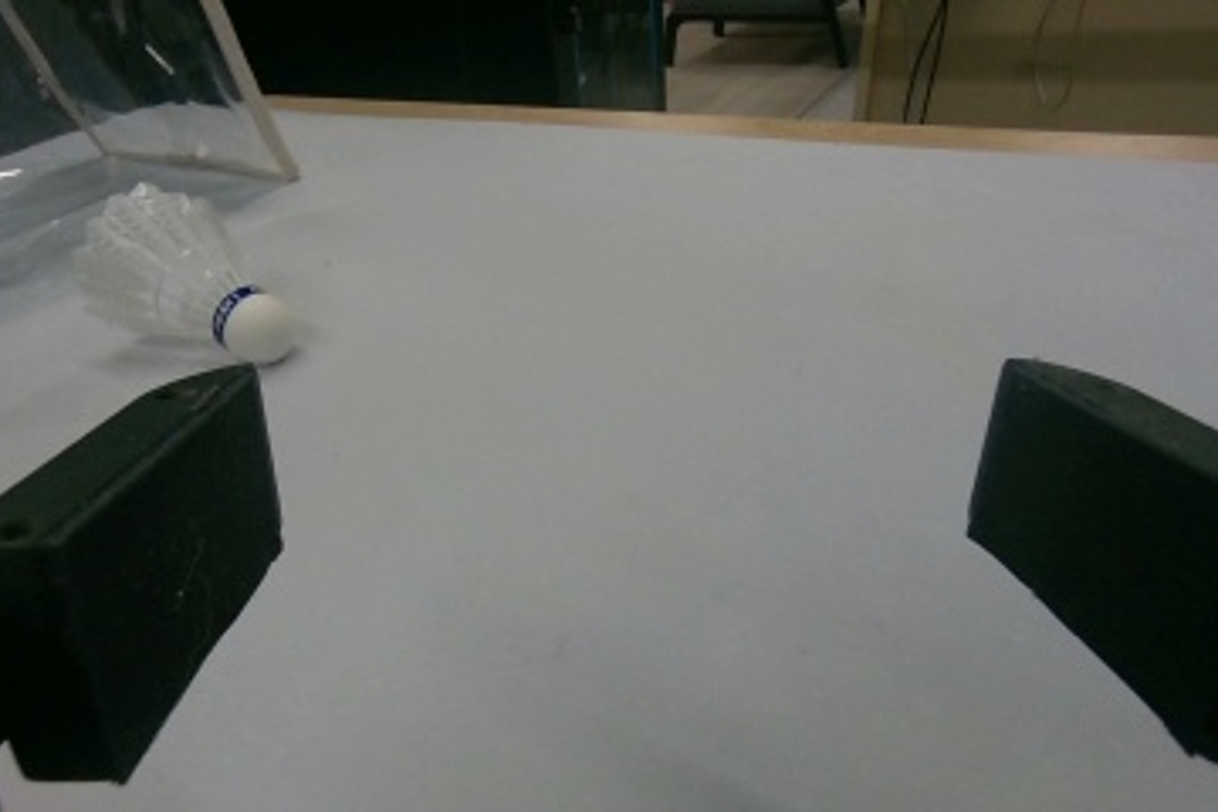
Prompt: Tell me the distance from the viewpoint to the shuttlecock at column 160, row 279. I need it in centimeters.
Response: 27 centimeters.

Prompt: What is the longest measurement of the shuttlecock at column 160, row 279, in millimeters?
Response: 77 millimeters.

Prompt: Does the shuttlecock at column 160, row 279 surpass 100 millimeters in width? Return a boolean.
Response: False

